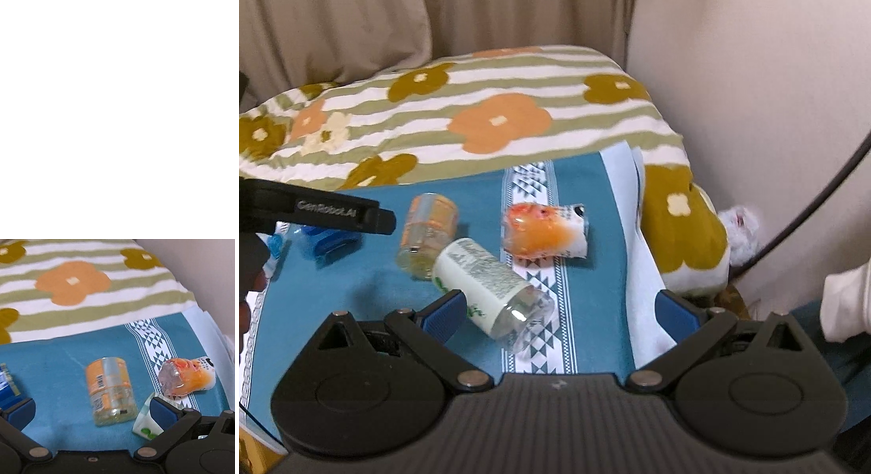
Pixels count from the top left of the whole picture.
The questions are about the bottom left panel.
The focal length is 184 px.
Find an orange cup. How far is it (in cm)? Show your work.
Position in the image: (109, 389)
Edge pixels: (89, 394), (131, 386)
Span in the image = √((131 − 89)² + (394 − 386)²) = 43 px
Real span ≈ 5.6 cm
Distance from the camera = focal length × real span / span in the image = 184 × 5.6 / 43 = 24.0 cm
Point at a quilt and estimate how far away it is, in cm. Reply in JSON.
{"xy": [52, 269], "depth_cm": 72.0}
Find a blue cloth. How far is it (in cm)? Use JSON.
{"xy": [57, 364], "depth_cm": 29.9}
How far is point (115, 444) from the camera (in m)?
0.24
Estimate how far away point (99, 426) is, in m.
0.25
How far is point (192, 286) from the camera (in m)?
0.82
